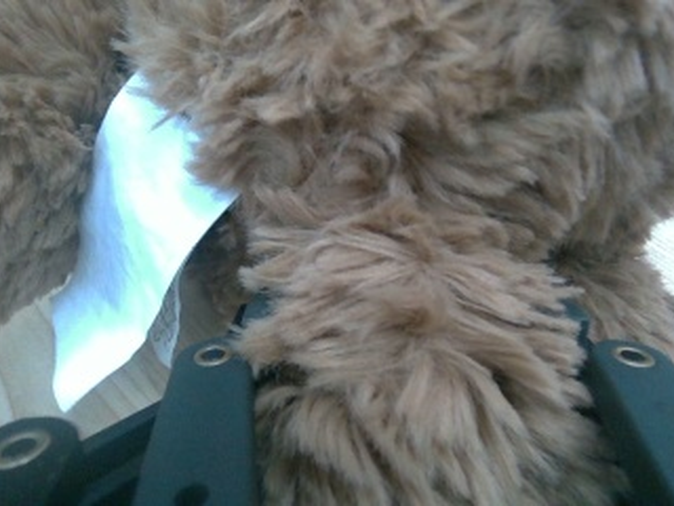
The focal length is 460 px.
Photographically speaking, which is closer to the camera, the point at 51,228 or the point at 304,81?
the point at 304,81

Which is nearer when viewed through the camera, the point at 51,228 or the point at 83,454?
the point at 83,454

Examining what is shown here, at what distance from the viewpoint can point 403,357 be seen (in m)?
0.067

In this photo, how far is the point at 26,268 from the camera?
0.111 m

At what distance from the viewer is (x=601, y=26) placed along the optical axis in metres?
0.064

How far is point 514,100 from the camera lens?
0.227ft

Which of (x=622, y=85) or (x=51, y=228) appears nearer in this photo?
(x=622, y=85)

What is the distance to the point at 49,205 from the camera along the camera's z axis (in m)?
0.105

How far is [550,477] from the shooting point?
0.061 metres

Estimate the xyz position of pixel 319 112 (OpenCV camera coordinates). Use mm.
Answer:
(-3, -23, 75)

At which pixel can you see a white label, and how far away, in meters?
[131, 254], 0.101 meters

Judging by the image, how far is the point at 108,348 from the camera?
111mm

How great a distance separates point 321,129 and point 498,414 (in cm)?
5.1

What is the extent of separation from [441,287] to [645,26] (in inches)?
1.87

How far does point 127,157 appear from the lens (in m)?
0.096

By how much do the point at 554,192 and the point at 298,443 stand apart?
5.5cm

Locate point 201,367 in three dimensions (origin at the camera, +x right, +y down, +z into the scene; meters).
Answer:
(-0.020, 0.017, 0.070)
